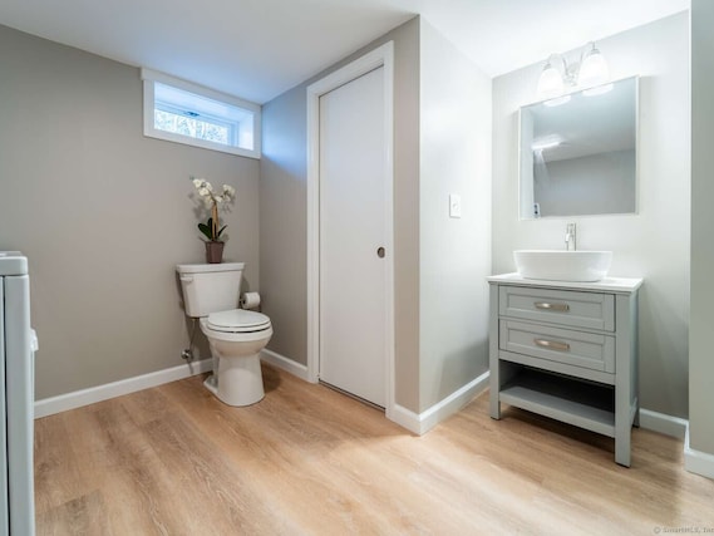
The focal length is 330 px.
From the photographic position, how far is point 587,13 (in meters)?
1.64

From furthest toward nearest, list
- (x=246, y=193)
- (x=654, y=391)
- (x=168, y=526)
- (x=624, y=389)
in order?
(x=246, y=193) → (x=654, y=391) → (x=624, y=389) → (x=168, y=526)

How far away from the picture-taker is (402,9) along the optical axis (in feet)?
5.16

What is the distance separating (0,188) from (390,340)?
2.13 metres

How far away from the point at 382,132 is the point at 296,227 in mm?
869

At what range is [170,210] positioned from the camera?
215 centimetres

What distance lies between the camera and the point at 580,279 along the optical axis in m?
1.61

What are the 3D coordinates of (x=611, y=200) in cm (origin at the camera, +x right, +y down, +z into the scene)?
(136, -36, 186)

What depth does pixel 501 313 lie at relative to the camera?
1790 millimetres

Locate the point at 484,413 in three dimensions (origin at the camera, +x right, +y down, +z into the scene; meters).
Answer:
(0.72, 0.82, 1.92)

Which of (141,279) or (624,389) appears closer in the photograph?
(624,389)

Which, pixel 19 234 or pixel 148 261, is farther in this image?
pixel 148 261

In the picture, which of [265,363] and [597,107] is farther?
[265,363]

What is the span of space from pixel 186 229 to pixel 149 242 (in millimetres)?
245

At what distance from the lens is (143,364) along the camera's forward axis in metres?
2.07

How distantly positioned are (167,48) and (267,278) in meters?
1.56

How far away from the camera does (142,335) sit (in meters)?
2.06

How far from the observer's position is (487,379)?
7.43 ft

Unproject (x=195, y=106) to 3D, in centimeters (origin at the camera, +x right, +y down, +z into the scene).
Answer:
(-117, -117, 234)

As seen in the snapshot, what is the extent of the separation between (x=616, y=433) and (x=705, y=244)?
85cm

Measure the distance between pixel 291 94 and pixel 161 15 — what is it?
92cm

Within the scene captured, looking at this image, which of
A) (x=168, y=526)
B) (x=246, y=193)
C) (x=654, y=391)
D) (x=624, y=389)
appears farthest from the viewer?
(x=246, y=193)

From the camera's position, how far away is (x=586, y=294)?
1.55m
